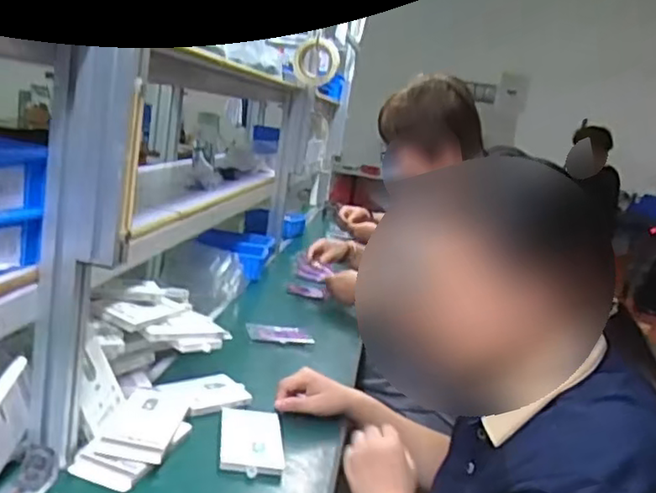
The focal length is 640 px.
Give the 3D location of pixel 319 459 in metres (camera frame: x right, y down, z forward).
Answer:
(-0.011, 0.271, 0.822)

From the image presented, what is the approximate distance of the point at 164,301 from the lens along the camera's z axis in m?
0.965

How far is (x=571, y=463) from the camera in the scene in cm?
58.5

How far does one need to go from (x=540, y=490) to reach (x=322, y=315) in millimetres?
925

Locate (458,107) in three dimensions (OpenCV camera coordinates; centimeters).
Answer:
(27.0, -28.9, 136.1)

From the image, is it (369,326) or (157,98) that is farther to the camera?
(157,98)

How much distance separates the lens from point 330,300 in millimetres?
1503

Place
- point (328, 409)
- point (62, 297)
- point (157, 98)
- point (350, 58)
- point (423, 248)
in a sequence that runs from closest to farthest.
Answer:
point (62, 297)
point (423, 248)
point (328, 409)
point (157, 98)
point (350, 58)

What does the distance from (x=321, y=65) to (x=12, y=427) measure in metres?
1.313

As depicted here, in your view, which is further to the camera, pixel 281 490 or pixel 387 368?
pixel 387 368

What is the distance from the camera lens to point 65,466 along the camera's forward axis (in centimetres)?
69.8

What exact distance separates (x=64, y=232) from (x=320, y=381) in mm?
444

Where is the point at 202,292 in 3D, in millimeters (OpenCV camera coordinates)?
(-260, 95, 1325)

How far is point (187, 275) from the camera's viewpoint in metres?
1.319

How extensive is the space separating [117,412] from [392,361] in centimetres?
36.5

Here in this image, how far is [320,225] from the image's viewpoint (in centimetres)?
277.9

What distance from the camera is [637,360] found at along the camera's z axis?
699mm

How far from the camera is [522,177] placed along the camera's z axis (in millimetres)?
736

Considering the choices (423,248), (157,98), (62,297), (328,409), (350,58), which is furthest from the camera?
(350,58)

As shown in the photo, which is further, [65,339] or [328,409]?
[328,409]

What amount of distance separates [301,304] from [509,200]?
2.691ft

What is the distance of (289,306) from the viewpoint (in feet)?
4.871

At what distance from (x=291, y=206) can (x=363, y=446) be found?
78.11 inches
